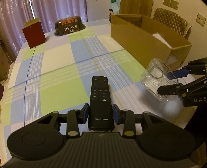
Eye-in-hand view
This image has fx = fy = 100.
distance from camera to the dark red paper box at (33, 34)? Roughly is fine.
39 cm

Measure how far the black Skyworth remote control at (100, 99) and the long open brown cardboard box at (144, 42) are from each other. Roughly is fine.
24 cm

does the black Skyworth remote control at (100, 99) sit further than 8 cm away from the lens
Yes

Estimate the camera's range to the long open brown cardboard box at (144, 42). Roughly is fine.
27 cm

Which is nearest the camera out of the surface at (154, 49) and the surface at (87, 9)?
The surface at (154, 49)

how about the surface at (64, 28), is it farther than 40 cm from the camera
Yes

